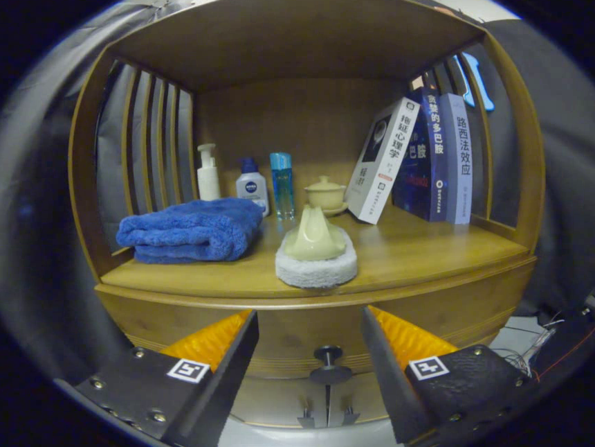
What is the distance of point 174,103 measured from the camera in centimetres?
36.4

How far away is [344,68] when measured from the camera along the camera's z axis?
377mm

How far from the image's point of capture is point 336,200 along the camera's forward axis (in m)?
0.406

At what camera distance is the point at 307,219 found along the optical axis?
0.209 meters

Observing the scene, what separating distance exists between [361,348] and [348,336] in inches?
0.97

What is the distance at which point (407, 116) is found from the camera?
29.8 centimetres

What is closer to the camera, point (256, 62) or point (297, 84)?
point (256, 62)

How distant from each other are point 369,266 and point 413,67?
48.4 cm

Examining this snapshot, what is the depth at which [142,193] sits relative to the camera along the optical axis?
302mm

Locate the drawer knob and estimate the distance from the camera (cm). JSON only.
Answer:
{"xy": [328, 362], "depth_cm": 16.3}

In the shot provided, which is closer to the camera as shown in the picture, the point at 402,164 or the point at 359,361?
the point at 359,361

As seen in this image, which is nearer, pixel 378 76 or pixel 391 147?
pixel 391 147

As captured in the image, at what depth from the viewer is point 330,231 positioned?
0.204 metres

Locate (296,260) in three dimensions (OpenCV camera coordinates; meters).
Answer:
(-0.001, 0.036, 0.186)

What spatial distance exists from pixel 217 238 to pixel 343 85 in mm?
490

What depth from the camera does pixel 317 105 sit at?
0.461 m

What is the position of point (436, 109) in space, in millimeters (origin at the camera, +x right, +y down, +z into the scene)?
(225, -220, 278)

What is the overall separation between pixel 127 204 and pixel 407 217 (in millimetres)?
465
